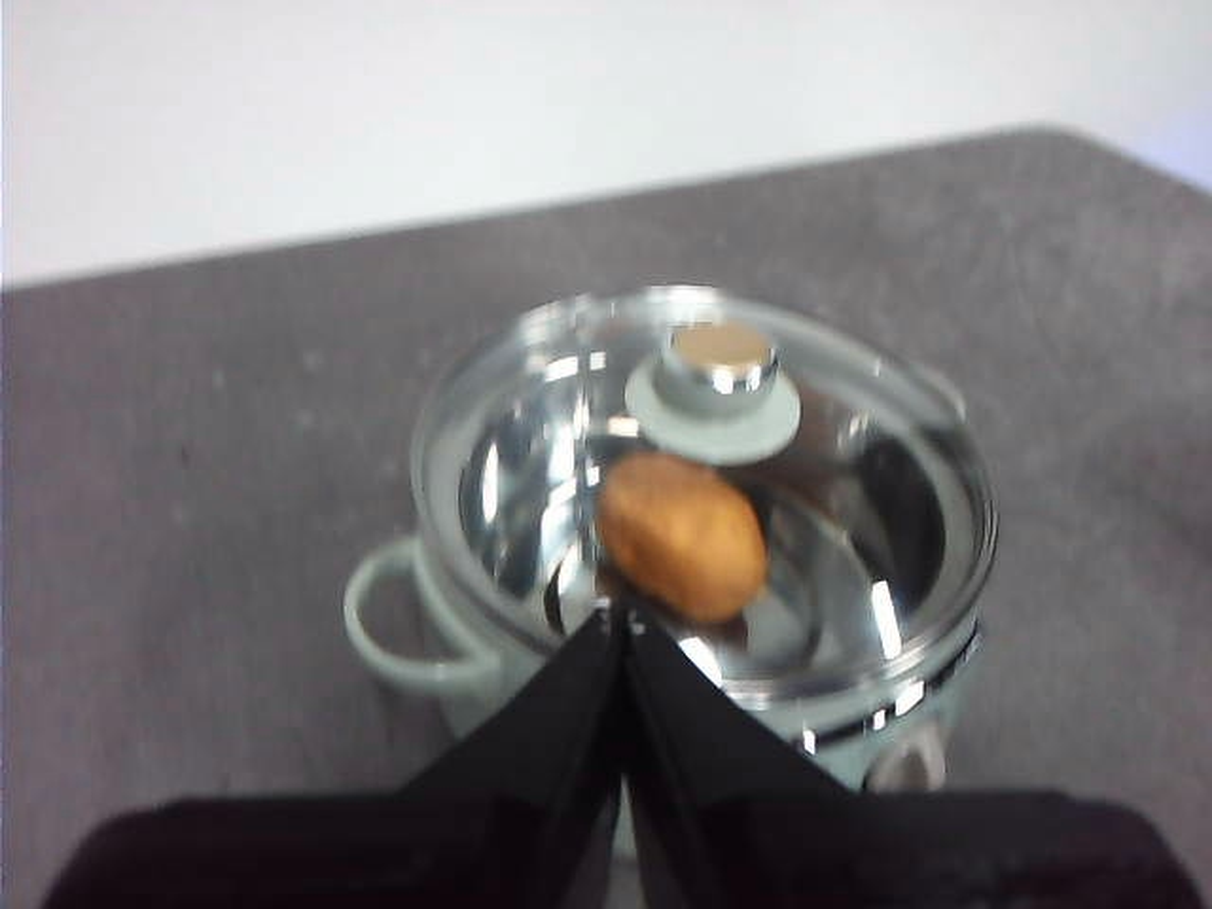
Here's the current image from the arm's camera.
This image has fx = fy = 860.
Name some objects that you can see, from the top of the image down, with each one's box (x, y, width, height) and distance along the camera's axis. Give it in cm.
1. glass pot lid: [411, 286, 585, 415], 42.2 cm
2. orange potato: [597, 453, 170, 170], 37.3 cm

